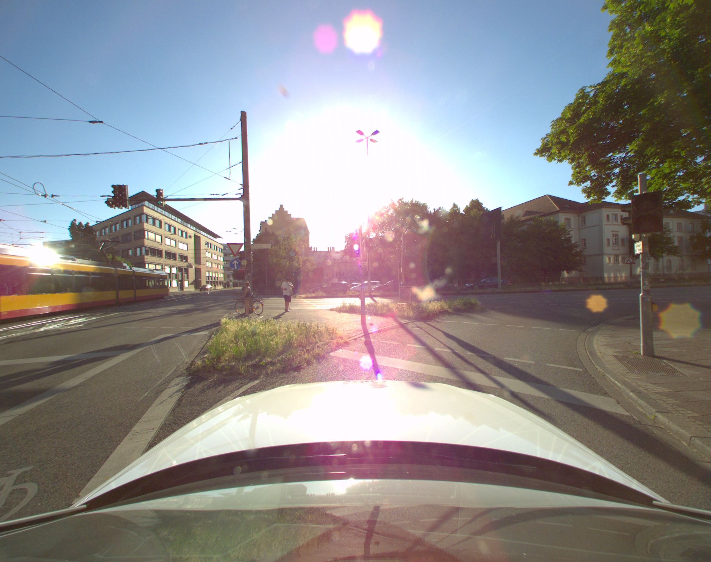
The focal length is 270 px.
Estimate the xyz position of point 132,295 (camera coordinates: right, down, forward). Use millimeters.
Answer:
(-20107, 1377, 23492)

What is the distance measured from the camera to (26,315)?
1227 cm

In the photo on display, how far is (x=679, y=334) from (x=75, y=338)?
53.7ft

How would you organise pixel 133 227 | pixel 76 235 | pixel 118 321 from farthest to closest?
pixel 133 227, pixel 76 235, pixel 118 321

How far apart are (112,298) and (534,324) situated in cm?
2693

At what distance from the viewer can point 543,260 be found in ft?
125

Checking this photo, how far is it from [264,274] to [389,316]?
3864cm

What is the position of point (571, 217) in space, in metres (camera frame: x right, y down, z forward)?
(37.59, -10.95, 47.42)

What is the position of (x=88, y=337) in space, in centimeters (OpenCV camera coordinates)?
(-811, 172, 793)

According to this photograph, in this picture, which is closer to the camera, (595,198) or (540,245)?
(595,198)

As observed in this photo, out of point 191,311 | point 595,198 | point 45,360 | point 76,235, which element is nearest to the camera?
point 45,360

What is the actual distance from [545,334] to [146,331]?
12.4 metres

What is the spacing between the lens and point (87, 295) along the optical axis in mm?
16911

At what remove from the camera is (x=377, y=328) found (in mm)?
8487

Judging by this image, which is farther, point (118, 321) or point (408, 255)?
point (408, 255)

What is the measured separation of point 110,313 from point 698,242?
89143mm

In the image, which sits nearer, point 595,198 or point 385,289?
point 595,198

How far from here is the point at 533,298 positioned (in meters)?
17.9

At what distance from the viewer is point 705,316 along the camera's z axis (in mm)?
9017

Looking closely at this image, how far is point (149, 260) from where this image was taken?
58781mm

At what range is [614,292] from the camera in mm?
20804

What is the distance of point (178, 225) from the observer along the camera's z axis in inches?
2900

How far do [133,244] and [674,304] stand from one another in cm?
8127
